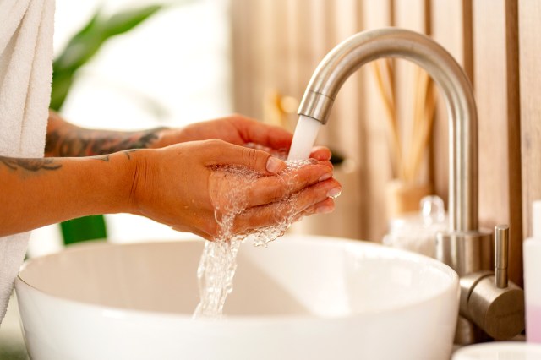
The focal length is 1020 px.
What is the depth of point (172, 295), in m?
1.030
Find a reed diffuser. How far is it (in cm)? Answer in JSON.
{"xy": [417, 144], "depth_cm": 119.6}
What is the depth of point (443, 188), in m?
1.208
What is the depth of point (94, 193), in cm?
85.5
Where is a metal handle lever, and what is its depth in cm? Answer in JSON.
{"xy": [494, 295], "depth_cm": 90.2}
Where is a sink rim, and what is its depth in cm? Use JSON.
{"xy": [245, 319], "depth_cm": 72.6}
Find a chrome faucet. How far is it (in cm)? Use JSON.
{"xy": [461, 165], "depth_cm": 94.5}
